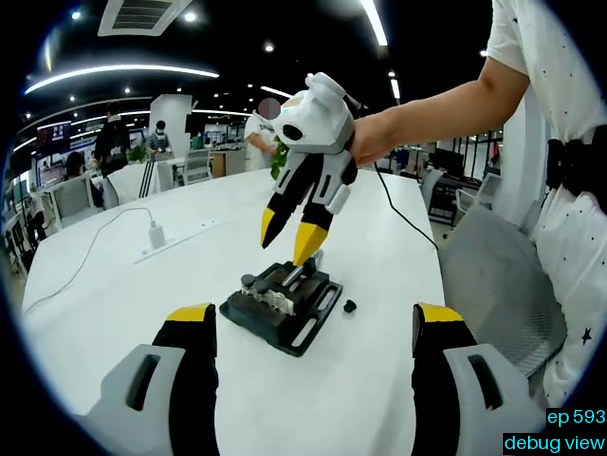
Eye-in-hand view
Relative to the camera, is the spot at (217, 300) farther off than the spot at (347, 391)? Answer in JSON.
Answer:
{"estimate": true}
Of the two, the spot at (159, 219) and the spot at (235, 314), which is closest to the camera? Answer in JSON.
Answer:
{"estimate": "spot at (235, 314)"}
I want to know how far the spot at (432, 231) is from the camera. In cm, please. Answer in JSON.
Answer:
{"estimate_cm": 233.4}
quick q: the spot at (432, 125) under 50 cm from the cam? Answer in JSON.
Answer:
{"estimate": true}
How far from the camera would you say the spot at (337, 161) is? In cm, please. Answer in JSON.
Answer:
{"estimate_cm": 20.5}
